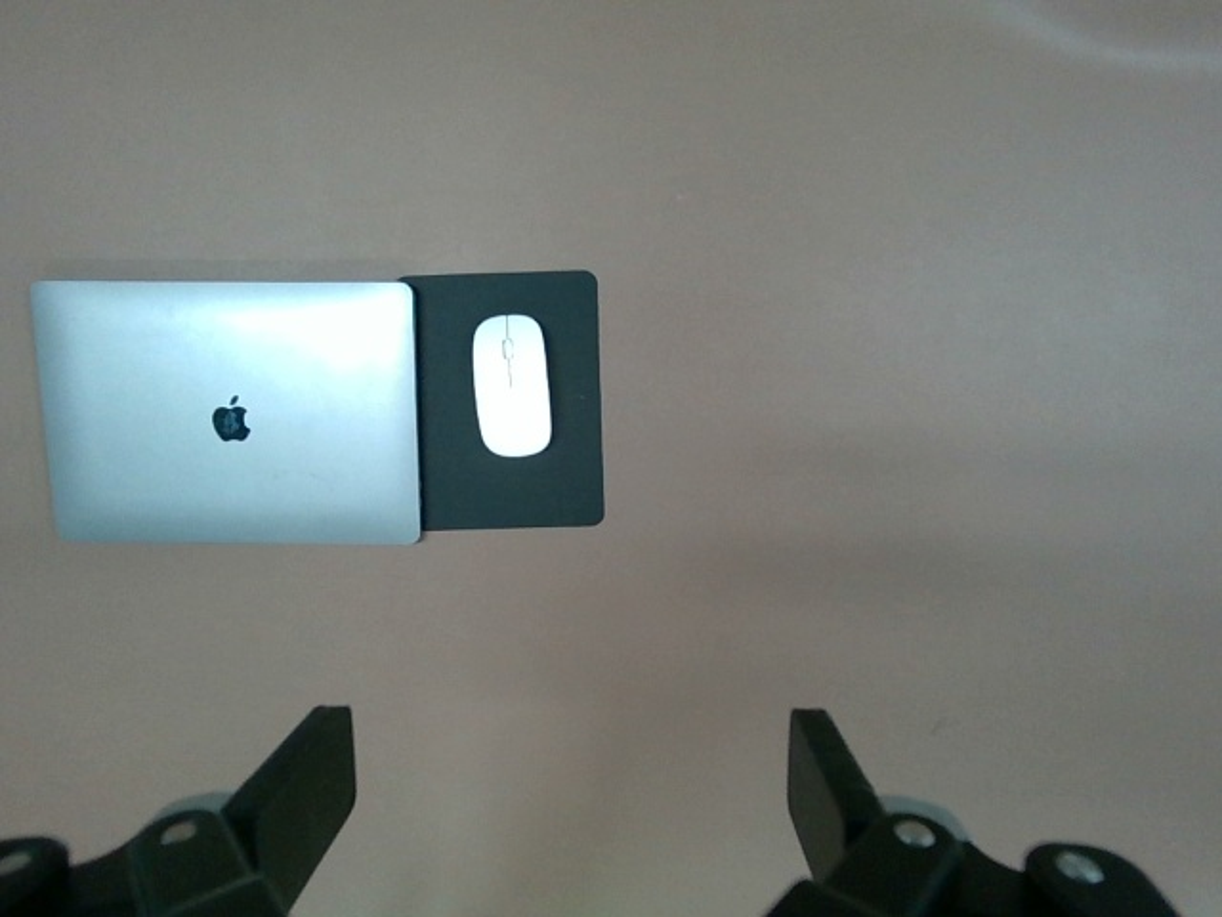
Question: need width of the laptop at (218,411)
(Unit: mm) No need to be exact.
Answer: 211

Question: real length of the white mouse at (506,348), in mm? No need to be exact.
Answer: 114

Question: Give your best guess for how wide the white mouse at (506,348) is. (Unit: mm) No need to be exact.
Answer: 58

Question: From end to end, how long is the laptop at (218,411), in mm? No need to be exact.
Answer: 305

